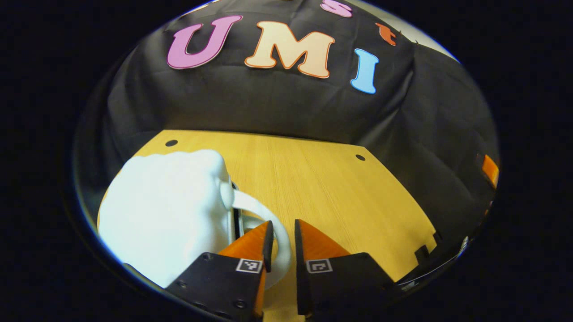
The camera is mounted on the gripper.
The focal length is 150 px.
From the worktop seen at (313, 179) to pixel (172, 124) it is 660 mm.
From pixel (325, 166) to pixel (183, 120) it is 637 mm.
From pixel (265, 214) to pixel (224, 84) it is 527 mm.
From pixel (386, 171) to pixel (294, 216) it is 565 mm.
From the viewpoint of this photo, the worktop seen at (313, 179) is 436 mm away.
